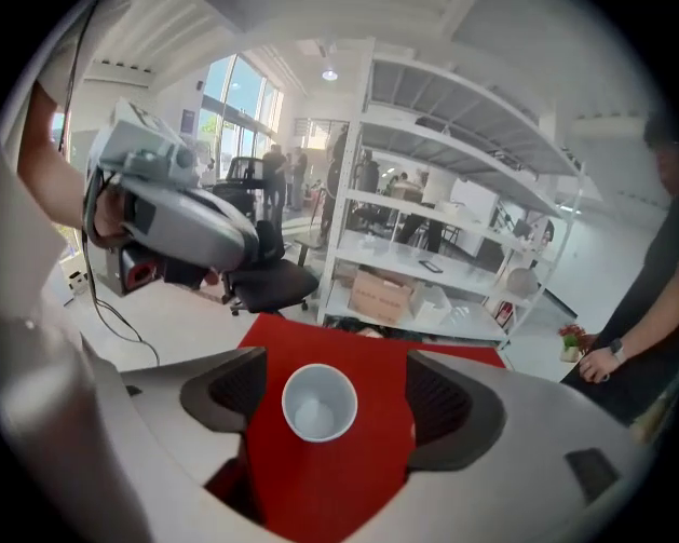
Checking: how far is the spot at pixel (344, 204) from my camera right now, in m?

0.916m

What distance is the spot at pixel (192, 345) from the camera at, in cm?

90.2cm

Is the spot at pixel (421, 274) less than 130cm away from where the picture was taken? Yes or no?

yes

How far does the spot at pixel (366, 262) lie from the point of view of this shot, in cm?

104.6cm

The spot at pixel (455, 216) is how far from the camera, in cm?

86.4cm

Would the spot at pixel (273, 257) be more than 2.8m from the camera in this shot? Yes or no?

no

